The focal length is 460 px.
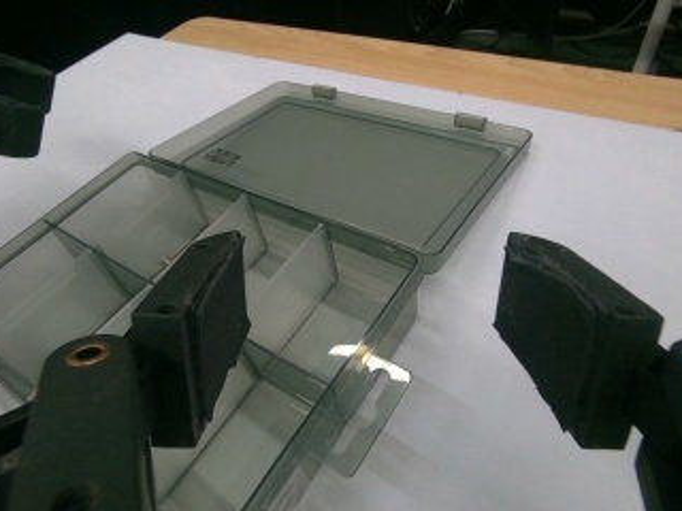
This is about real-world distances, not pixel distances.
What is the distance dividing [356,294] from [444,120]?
0.146 m

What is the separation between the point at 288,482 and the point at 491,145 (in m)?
0.219

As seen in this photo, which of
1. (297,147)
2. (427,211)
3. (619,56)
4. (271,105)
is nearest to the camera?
(427,211)

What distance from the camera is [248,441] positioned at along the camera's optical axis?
189 mm

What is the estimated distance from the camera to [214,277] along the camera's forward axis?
83 mm

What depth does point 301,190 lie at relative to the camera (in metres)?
0.286

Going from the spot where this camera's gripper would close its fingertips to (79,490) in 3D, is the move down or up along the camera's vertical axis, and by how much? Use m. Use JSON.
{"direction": "down", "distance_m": 0.018}

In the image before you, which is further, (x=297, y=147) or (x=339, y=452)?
(x=297, y=147)

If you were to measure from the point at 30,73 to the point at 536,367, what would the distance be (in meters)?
0.275

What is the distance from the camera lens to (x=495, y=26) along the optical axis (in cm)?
152.4

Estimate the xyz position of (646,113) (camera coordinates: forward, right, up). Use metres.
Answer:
(0.321, 0.212, 0.098)

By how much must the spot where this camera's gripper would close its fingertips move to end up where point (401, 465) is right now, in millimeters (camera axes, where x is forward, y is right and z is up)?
(63, 15, -73)

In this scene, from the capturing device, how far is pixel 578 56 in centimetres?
145.0

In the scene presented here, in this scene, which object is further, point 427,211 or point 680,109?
point 680,109

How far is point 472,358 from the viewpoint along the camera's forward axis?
7.85 inches

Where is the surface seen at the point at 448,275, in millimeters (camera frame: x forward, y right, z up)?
(231, 53, -10)

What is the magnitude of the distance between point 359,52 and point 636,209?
0.300 meters

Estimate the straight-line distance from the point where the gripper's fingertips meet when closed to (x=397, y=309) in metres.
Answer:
0.071

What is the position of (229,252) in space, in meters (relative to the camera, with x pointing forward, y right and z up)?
(0.092, -0.022, 0.001)

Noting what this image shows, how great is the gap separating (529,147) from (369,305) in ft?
0.473

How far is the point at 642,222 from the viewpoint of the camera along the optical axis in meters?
0.234

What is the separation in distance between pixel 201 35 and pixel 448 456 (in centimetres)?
53.1

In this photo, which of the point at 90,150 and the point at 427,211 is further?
the point at 90,150

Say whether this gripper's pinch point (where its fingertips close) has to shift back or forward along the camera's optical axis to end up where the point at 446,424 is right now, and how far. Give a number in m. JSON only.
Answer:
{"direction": "forward", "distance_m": 0.070}

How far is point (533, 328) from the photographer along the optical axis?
0.089 meters

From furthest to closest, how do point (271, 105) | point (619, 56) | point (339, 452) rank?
point (619, 56), point (271, 105), point (339, 452)

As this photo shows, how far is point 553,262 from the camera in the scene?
0.287 feet
